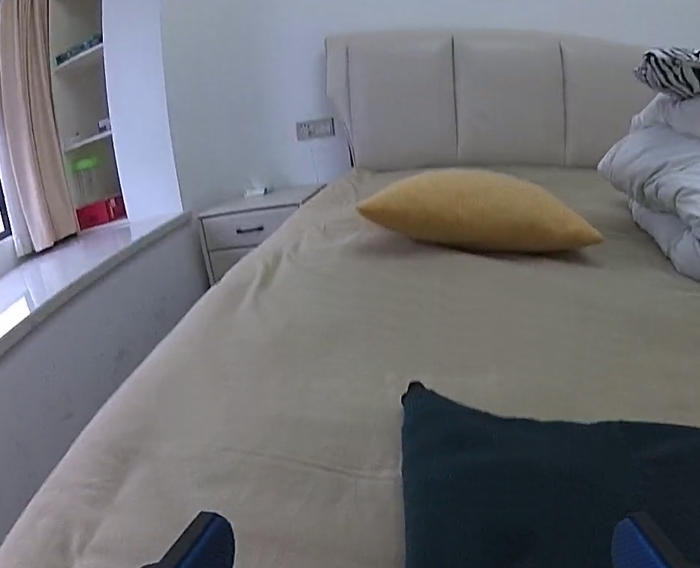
### what's the real distance the beige bed sheet seen at (345, 371) to the yellow cushion seen at (481, 211)
That's roughly 41.1 cm.

### what's the real distance the spot at (659, 282) to the spot at (55, 169)
That's roughly 271.9 cm.

### what's the real distance the spot at (257, 124) to the spot at (78, 536)
That's roughly 216.3 cm.

### what's the real distance the spot at (324, 43) to the spot at (472, 103)
That's roughly 77.3 cm.

### Which is at less depth: the yellow cushion seen at (481, 211) or the beige bed sheet seen at (345, 371)?
The closer one is the beige bed sheet.

### Tell me if the spot at (472, 103) is beyond 300 cm from the camera. True or false?
false

### farther from camera: the spot at (257, 124) or the spot at (78, 536)?
Looks like the spot at (257, 124).

